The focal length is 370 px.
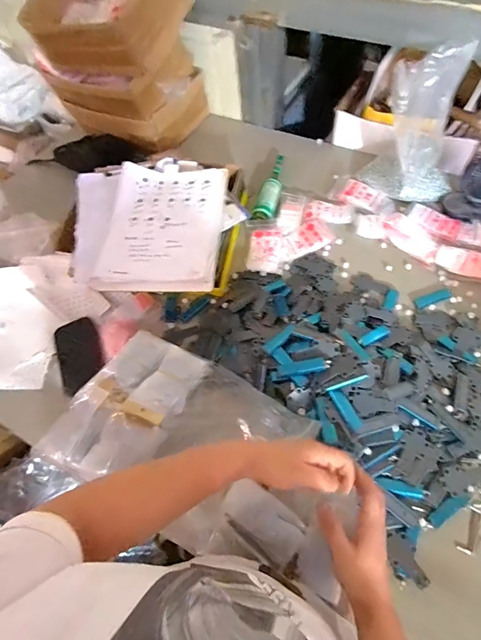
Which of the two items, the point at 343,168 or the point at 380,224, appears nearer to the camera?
the point at 380,224

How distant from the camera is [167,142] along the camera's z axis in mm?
1042

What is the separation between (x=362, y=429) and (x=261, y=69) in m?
0.933

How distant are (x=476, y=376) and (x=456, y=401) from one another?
0.069m

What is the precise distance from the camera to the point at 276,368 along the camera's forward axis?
0.635 metres

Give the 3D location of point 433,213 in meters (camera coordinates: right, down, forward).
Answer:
(0.440, -0.242, 0.842)

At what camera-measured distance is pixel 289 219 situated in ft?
2.872

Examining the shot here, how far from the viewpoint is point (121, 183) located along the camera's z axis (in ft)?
2.600

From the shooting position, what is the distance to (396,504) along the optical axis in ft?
1.761

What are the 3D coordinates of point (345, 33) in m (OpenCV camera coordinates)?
(0.260, -0.710, 0.931)

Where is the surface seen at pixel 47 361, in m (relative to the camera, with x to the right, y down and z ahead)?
(-0.383, 0.082, 0.756)

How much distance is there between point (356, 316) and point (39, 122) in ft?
3.699

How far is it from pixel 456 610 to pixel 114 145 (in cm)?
125.9

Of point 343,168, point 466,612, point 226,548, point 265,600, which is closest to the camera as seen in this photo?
point 265,600

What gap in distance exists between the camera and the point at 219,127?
1.093 meters

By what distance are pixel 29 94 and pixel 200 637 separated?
1.381m

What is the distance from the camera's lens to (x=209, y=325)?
0.747 meters

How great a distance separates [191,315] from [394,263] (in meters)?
0.448

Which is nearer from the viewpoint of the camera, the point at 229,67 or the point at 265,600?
the point at 265,600

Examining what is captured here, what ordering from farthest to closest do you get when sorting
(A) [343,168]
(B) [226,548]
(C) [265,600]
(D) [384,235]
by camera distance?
(A) [343,168], (D) [384,235], (B) [226,548], (C) [265,600]

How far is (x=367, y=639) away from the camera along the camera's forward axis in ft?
1.250

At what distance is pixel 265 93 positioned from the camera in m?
1.041

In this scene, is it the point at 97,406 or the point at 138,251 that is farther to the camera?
the point at 138,251
